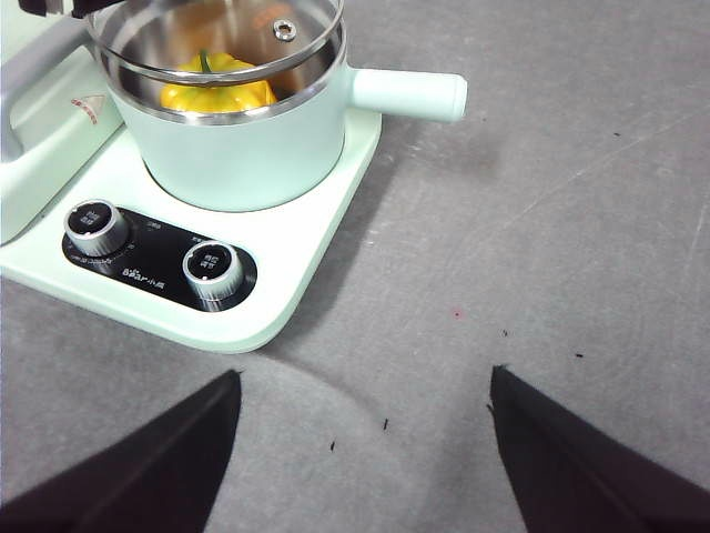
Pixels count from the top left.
| forward gap from the fingertips along the gripper's axis to the pumpkin @ (219, 93) (centimeters) | 24.8 |
| the pumpkin @ (219, 93) lateral displacement from the fingertips (centimeters; count left as positive) | 9.6 |
| gripper-frame vertical shift to the pumpkin @ (219, 93) (centimeters; use signs: + is up) | 5.7 |
